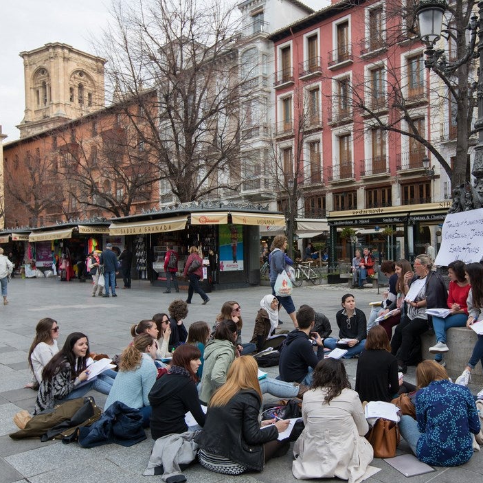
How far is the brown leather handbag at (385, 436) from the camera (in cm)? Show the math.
Edges: (382, 418), (382, 458)
Physical size ≈ 30.9 cm
Apparent size = 458 - 418 = 40 px
Focal length ≈ 500 px
Distance = focal length · physical size / apparent size = 500 · 30.9 / 40 = 386.2 cm
